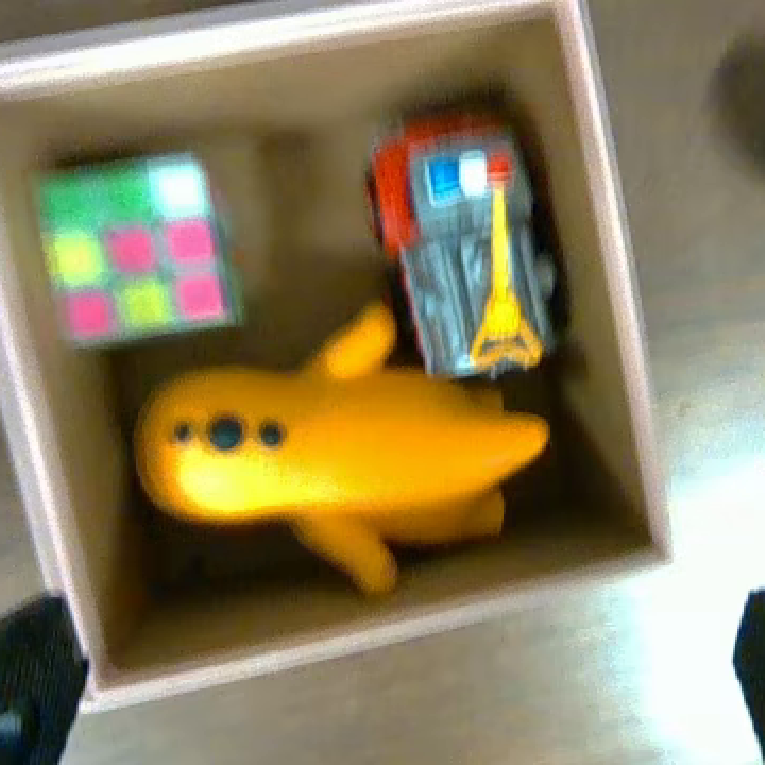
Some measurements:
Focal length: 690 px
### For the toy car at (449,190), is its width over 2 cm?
Yes.

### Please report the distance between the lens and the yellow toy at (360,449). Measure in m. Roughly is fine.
0.24 m from the camera.

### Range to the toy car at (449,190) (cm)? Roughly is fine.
Close to 24 cm.

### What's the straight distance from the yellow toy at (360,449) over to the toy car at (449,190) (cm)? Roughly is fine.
Around 10 cm.

